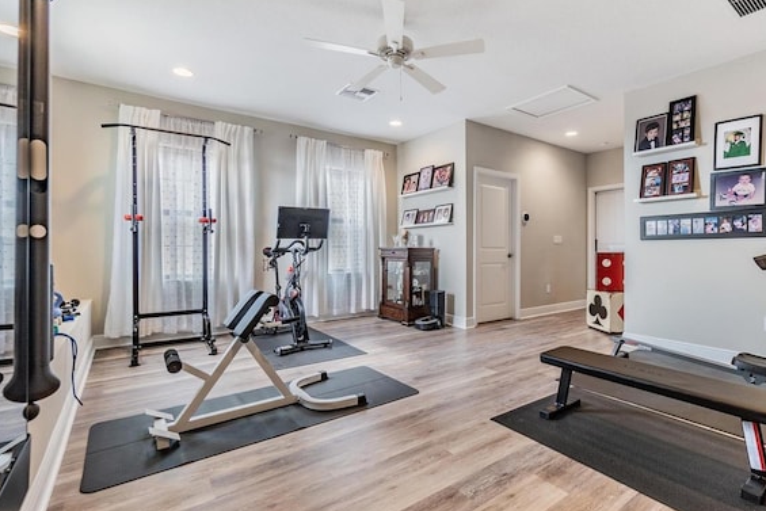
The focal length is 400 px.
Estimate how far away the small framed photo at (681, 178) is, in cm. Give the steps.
Edge pixels: (681, 158), (681, 195)
Actual size ~ 33.8 cm
Size in the image = 195 - 158 = 37 px
Depth = focal length * actual size / size in the image = 400 * 33.8 / 37 = 365.4 cm
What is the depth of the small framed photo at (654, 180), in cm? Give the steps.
Edge pixels: (653, 163), (653, 198)
Actual size ~ 33.2 cm
Size in the image = 198 - 163 = 35 px
Depth = focal length * actual size / size in the image = 400 * 33.2 / 35 = 379.4 cm
